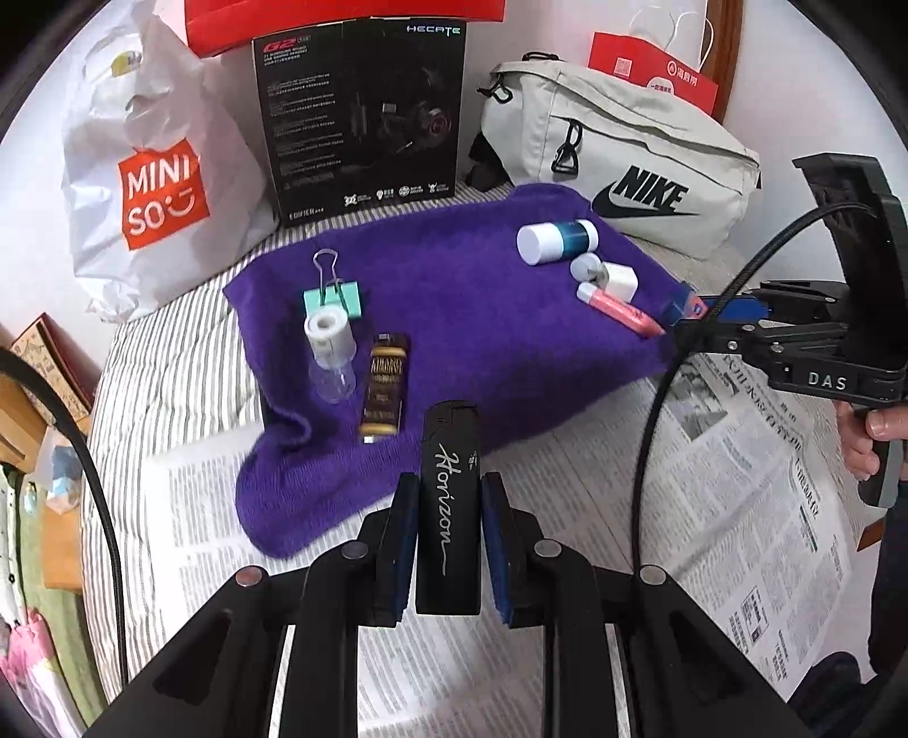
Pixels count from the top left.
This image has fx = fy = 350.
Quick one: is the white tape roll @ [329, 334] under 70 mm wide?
yes
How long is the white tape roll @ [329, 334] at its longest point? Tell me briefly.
It measures roughly 41 mm.
